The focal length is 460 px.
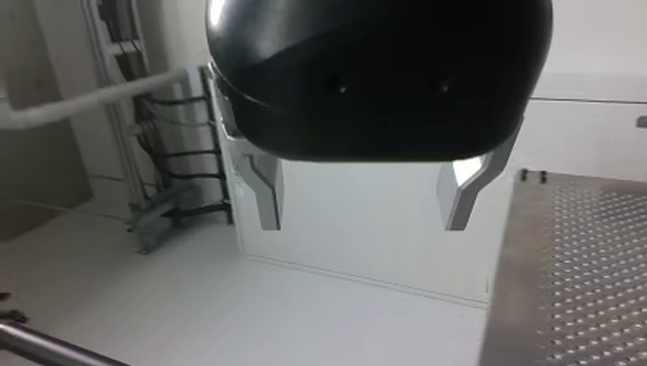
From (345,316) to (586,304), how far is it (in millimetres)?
1087

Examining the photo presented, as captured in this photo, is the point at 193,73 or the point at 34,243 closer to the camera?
the point at 193,73

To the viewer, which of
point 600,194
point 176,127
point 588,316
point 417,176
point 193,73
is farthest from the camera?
point 176,127

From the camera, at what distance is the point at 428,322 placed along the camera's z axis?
57.86 inches

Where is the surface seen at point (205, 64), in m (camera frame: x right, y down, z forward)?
(-0.482, -0.518, 1.812)

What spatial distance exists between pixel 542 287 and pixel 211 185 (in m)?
1.74

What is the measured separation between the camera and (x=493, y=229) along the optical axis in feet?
4.54

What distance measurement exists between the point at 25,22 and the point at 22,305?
1.24 m

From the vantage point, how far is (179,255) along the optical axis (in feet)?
6.29

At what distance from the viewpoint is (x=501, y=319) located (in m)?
0.47

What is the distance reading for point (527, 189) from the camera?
2.441 feet

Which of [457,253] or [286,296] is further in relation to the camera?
[286,296]

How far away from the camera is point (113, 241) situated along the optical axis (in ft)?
6.75

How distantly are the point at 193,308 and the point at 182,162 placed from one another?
2.368ft

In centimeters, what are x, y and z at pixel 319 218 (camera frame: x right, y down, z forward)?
(-3.2, 7.6, 163.7)

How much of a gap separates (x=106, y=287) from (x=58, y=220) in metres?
0.76

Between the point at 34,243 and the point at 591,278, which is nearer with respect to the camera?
the point at 591,278

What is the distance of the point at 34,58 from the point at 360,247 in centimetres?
172.3

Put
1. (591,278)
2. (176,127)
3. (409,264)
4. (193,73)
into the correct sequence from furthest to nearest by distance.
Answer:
1. (176,127)
2. (193,73)
3. (409,264)
4. (591,278)

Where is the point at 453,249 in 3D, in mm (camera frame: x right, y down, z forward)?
(396, 164, 1469)

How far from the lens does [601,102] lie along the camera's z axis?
1128mm

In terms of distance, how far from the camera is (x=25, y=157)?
85.52 inches

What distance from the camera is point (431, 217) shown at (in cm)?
145.6
